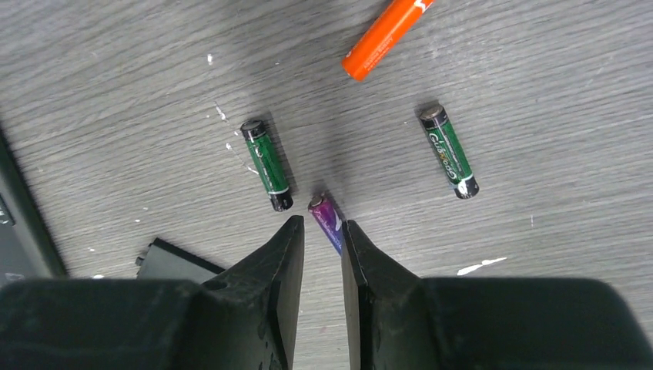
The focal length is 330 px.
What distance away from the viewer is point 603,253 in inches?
6.57

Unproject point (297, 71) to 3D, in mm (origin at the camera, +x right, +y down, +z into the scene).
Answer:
(-12, -45, 129)

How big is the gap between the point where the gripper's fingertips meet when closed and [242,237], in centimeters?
5.5

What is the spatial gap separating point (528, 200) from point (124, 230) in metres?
0.211

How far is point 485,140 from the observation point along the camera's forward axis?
0.138 metres

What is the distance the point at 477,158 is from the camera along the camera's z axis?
143 millimetres

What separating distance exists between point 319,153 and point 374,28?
57 mm

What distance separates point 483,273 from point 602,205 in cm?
6.4

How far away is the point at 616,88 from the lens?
123 millimetres

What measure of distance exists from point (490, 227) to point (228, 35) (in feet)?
0.478

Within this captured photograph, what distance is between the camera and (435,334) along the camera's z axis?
0.035 metres

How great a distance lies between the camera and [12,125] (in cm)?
15.3

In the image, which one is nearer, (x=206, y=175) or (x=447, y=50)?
(x=447, y=50)

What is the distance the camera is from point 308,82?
0.429ft

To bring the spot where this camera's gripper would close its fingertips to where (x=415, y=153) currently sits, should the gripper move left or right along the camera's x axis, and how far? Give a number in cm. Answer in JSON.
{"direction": "right", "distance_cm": 4.1}

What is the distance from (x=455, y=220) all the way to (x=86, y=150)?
0.595 feet

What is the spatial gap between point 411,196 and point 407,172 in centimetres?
1.4

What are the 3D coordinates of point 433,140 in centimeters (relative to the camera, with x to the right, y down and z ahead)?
(4.2, -1.8, 13.1)

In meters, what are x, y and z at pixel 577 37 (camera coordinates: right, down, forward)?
(0.087, -0.052, 0.114)

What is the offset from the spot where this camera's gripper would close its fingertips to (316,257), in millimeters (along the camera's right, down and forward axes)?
(-3, 22, 35)

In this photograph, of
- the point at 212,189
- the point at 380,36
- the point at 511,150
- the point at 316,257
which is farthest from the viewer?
the point at 316,257

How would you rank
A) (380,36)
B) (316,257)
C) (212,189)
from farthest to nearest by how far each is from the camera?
1. (316,257)
2. (212,189)
3. (380,36)

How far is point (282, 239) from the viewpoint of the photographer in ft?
0.367

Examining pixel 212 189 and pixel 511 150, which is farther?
pixel 212 189

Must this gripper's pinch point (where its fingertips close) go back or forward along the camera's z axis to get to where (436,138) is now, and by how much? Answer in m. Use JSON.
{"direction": "back", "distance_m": 0.020}

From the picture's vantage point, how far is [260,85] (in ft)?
0.438

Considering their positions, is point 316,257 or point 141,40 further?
point 316,257
